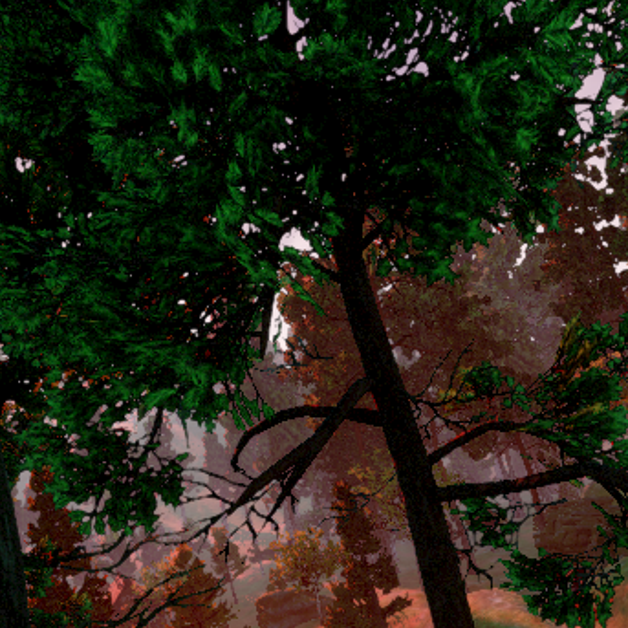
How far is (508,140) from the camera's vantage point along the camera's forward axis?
3.42m

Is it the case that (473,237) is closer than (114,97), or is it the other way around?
(114,97)

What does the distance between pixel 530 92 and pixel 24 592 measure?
1401 cm

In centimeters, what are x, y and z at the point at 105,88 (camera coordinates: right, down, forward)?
(-118, -122, 332)

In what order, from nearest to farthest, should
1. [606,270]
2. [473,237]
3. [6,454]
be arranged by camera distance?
1. [473,237]
2. [6,454]
3. [606,270]

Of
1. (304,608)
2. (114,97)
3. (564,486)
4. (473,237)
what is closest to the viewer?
(114,97)

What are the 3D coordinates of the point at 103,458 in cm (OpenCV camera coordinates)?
(-219, 151, 563)

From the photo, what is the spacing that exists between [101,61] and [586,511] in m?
61.9

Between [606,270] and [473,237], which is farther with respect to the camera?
[606,270]

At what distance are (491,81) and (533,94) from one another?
237mm

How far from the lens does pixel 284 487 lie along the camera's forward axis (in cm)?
483

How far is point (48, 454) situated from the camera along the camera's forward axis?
5.18 metres

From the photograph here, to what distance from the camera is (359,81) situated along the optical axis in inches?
146

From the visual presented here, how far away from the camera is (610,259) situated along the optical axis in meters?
53.5

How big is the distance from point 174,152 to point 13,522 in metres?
12.5

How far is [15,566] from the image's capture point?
470 inches

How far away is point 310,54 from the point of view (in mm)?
3615

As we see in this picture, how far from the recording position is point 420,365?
71.3 meters

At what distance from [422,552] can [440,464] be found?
68.3 meters

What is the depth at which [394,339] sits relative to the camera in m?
70.1

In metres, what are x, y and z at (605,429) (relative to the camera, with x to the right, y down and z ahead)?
(2.88, 1.25, 6.44)

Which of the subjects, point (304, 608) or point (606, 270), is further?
point (304, 608)

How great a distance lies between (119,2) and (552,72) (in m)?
2.20
